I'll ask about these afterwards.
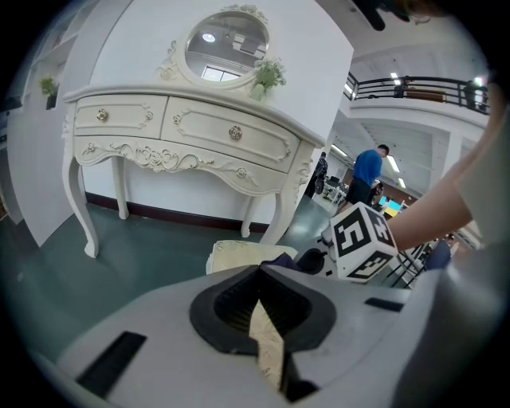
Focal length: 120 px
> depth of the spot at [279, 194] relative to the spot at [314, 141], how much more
3.9 inches
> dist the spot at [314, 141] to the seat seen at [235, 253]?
15.8 inches
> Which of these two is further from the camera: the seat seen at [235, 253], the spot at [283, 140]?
the spot at [283, 140]
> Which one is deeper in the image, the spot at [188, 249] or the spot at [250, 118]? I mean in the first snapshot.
the spot at [188, 249]
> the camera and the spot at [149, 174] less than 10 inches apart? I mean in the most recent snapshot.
nope
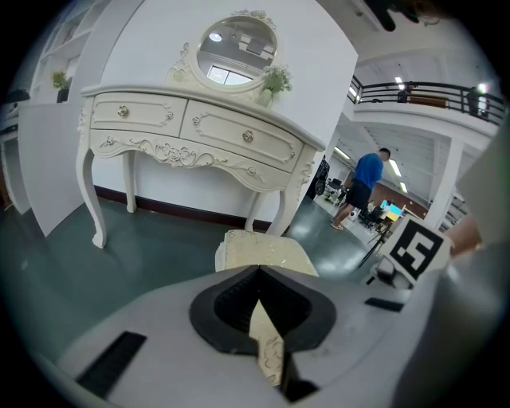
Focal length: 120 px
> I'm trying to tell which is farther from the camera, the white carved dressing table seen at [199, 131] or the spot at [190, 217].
the spot at [190, 217]
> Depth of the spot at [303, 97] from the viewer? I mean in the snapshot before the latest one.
24.4 inches
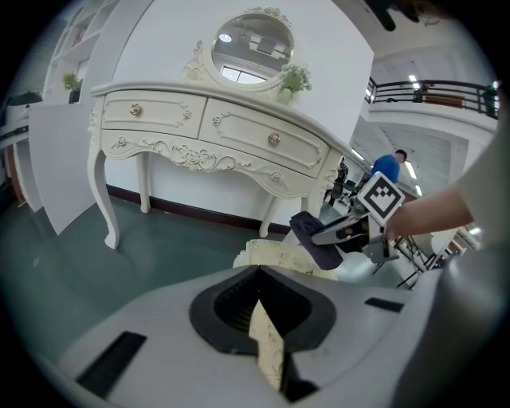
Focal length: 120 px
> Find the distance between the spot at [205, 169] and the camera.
13.2 inches
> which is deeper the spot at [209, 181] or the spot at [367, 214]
the spot at [209, 181]
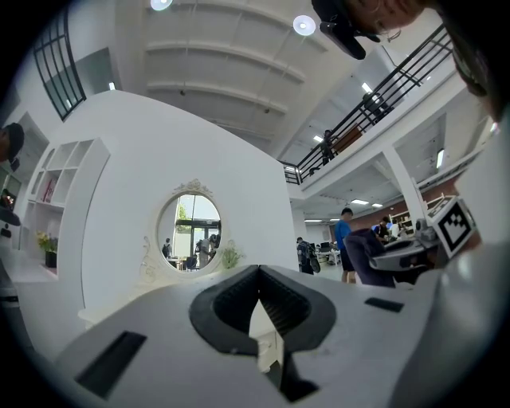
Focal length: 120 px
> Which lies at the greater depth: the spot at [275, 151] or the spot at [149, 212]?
the spot at [275, 151]
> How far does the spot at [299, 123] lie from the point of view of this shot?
151.7 inches
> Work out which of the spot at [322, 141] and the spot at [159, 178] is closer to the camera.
the spot at [159, 178]
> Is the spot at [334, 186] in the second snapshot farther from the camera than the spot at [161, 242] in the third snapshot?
yep
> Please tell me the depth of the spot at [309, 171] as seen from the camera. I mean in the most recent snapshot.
146.7 inches
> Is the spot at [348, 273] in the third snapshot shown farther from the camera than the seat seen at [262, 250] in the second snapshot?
yep
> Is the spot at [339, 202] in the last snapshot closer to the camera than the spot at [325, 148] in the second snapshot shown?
nope
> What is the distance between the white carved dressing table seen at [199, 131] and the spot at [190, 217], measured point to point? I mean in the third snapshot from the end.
29.6 inches
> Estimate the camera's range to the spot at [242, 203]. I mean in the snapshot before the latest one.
35.9 inches
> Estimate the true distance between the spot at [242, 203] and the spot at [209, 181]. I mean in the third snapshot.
11.3 inches
